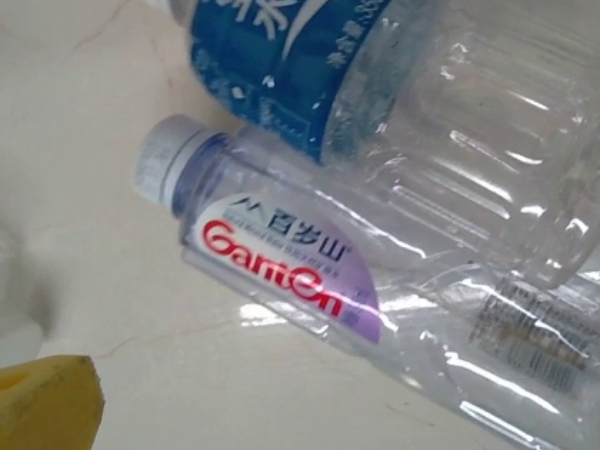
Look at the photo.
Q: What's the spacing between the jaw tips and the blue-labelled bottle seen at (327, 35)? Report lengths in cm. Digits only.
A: 8.4
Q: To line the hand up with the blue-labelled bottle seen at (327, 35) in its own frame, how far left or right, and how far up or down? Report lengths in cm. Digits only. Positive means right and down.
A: [-1.2, -4.3]
